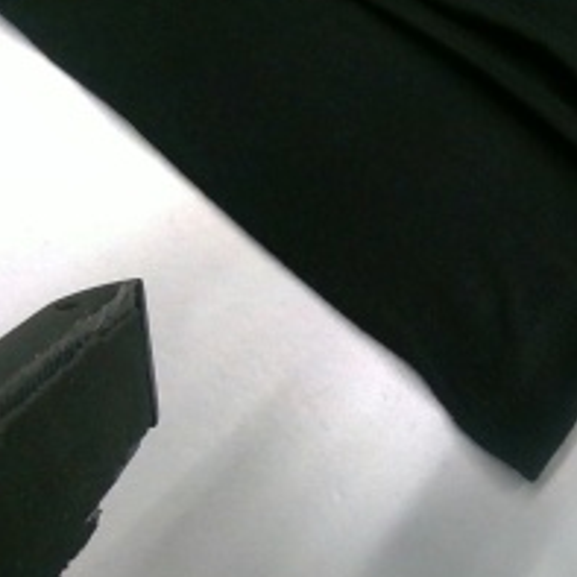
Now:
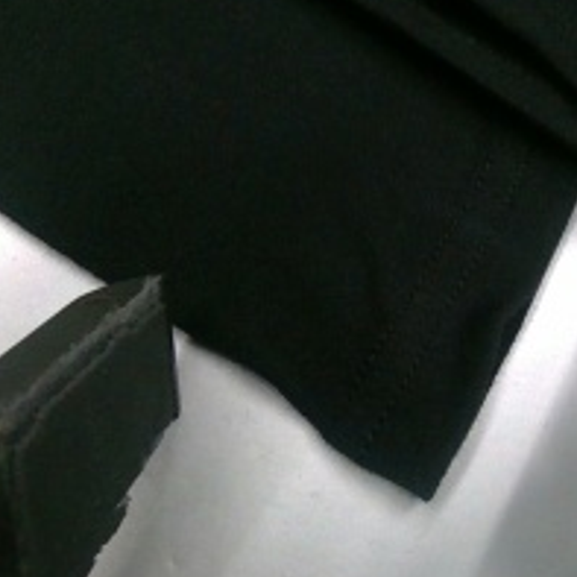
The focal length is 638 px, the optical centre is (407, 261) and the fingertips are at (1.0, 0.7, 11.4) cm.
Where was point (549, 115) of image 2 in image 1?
out of view
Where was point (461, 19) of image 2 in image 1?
out of view
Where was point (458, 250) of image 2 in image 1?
[571, 294]
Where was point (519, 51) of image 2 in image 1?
out of view
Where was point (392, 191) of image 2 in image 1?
[522, 241]
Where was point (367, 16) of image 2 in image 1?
[514, 101]
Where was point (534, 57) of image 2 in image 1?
out of view
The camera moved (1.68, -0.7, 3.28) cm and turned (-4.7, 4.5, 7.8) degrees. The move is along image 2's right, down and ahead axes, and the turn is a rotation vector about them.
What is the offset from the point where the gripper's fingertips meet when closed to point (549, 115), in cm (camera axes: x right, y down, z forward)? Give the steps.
In image 1: out of view, so can't triangulate
Depth by eye ≈ 12.4 cm
Right of the camera = (x - centre x) · depth / focal length = (549 - 407) · 12.4 / 638 = 2.8 cm
Down from the camera = (y - centre y) · depth / focal length = (115 - 261) · 12.4 / 638 = -2.8 cm
From the fingertips = (right, down, depth) - fingertips = (2.8, -2.8, 12.4) - (1.0, 0.7, 11.4) = (1.8, -3.5, 1.0) cm
Would closing now pinch that exact spot? no
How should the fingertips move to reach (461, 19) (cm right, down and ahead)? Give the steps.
In image 1: out of view, so can't triangulate
Depth by eye ≈ 13.4 cm
Right of the camera = (x - centre x) · depth / focal length = (461 - 407) · 13.4 / 638 = 1.1 cm
Down from the camera = (y - centre y) · depth / focal length = (19 - 261) · 13.4 / 638 = -5.1 cm
From the fingertips = (right, down, depth) - fingertips = (1.1, -5.1, 13.4) - (1.0, 0.7, 11.4) = (0.1, -5.8, 2.0) cm
Would closing now pinch that exact spot? no
